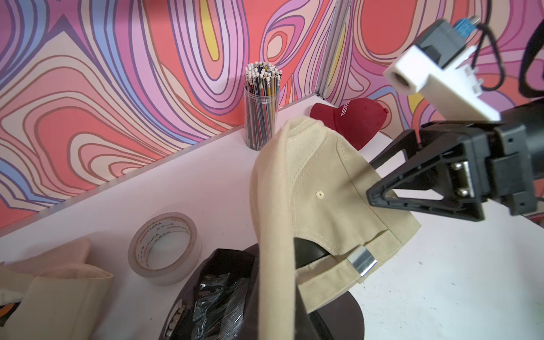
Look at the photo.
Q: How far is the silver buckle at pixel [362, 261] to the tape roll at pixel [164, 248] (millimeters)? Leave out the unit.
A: 322
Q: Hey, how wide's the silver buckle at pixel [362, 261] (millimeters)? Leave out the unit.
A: 22
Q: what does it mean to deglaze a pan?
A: adding liquid to loosen the browned bits
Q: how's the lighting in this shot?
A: bright and fairly even
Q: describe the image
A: A black robotic gripper is at a beige cap held up over a white table, with a roll of tape, a container of pencils, a dark red cap and a black item around it, against a colorful swirly wall.
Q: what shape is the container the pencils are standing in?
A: It's a tall, see-through cylinder.
